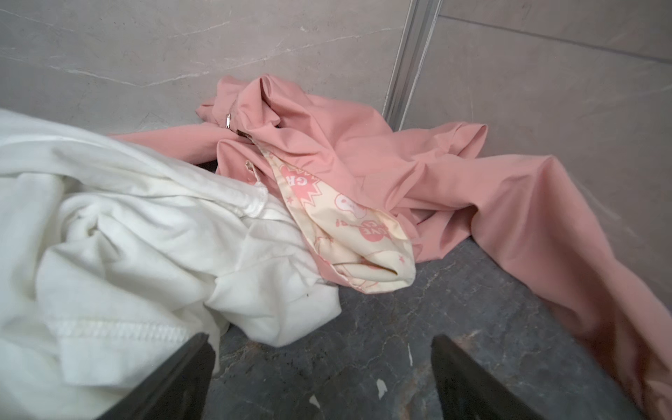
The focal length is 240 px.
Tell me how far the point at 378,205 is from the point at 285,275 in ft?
0.311

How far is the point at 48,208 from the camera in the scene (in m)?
0.100

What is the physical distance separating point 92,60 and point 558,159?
0.601m

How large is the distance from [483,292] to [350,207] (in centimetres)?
15.9

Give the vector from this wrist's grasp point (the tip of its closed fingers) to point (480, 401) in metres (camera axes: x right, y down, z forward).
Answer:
(0.045, 0.000, -0.029)

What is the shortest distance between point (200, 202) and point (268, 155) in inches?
3.34

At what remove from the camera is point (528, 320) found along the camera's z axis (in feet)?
0.697

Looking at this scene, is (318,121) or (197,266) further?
(318,121)

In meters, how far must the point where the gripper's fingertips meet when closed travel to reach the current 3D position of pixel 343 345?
0.100

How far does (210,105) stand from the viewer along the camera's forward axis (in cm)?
35.9

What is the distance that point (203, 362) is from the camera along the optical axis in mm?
85

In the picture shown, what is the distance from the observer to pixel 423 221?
0.862ft

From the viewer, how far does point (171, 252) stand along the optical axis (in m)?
0.119

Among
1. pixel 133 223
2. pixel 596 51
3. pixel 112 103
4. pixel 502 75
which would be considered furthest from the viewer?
pixel 112 103

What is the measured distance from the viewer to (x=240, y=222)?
154 millimetres

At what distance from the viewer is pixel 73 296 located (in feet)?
0.272

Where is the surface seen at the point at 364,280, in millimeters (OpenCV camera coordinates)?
(31, 51, 179)

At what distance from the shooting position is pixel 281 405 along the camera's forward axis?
0.152 m

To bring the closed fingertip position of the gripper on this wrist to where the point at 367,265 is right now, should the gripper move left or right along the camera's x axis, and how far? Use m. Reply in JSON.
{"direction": "right", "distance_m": 0.035}

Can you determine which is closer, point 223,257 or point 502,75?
point 223,257

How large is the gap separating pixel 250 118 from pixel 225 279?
0.132 m

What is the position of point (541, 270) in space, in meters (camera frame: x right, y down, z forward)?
(0.206, 0.054, 0.221)

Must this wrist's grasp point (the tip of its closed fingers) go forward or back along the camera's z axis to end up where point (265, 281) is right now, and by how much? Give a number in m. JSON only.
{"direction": "forward", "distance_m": 0.054}

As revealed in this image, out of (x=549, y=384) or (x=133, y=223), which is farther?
(x=549, y=384)

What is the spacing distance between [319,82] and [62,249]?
399mm

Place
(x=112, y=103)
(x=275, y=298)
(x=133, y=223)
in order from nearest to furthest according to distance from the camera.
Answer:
(x=133, y=223) < (x=275, y=298) < (x=112, y=103)

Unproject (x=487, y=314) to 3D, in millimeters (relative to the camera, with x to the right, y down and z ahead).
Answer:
(149, 89, 212)
